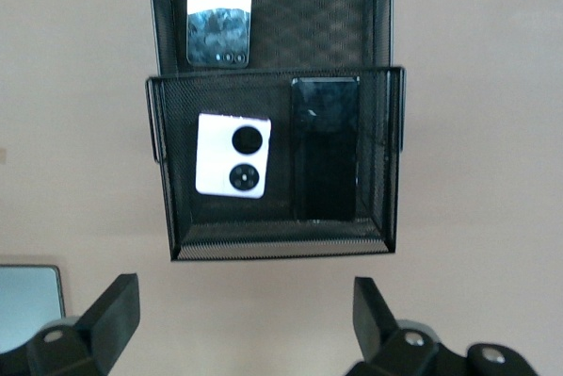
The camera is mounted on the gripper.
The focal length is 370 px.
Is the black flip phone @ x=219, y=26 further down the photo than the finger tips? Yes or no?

No.

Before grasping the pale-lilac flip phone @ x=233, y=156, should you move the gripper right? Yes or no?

no

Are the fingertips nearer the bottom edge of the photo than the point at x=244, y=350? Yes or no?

No.

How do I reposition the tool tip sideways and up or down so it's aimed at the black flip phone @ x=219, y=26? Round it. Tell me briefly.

Approximately 0.05 m left and 0.17 m up.

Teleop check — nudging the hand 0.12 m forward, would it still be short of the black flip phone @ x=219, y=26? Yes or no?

yes

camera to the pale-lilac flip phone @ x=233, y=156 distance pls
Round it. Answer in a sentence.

The depth is 0.38 m.

